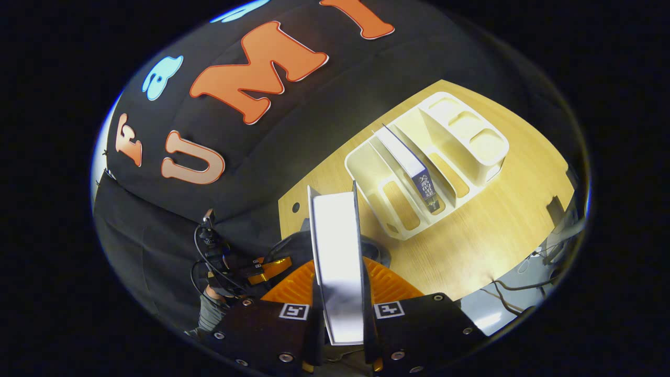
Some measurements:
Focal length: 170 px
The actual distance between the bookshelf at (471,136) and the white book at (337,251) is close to 0.380 m.
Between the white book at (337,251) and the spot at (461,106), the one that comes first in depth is the white book at (337,251).
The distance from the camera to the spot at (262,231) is 0.890 m.
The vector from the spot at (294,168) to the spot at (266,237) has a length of 0.516 m.
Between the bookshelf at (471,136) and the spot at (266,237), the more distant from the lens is the spot at (266,237).
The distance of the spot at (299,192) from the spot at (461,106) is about 0.791 m.
